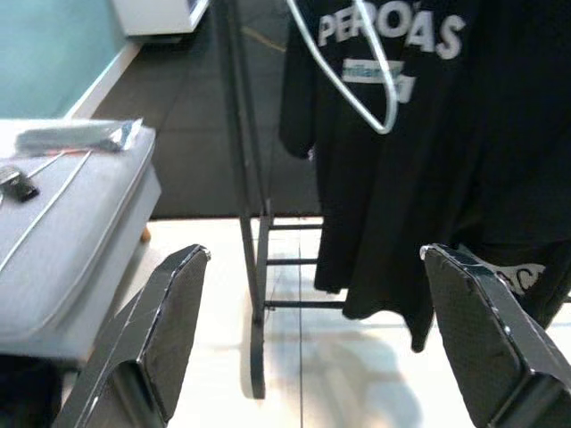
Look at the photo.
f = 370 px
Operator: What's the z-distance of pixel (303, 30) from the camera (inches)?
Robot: about 17.2in
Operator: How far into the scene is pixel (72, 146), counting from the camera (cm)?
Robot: about 77.8cm
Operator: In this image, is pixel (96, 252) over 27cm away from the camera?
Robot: yes
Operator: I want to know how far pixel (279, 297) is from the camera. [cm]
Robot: about 93.3cm
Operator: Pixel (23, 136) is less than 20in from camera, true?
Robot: no
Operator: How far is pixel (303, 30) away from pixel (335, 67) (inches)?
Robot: about 2.4in
